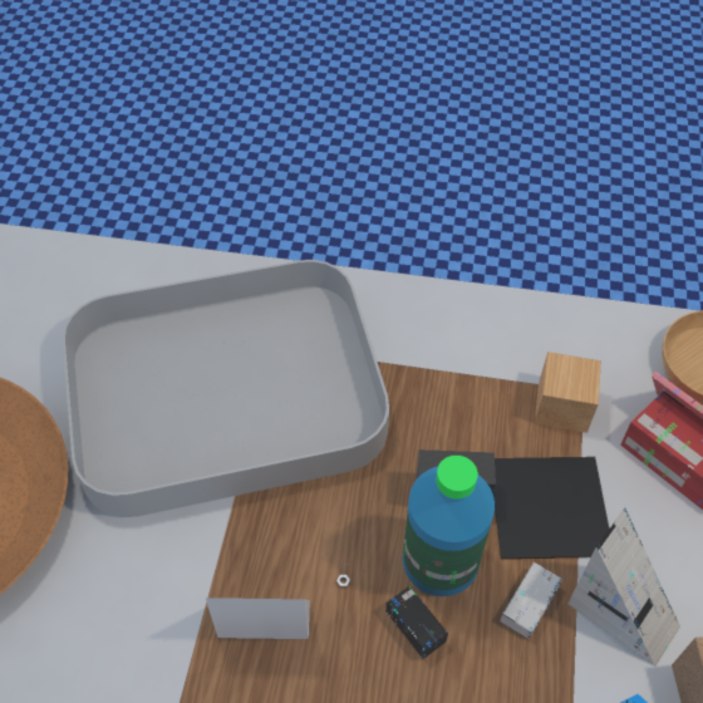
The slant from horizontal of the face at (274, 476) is 90°.
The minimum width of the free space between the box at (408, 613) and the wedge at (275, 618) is 0.065m.
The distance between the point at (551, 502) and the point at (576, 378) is 0.119m.
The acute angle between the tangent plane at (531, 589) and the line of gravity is 90°.
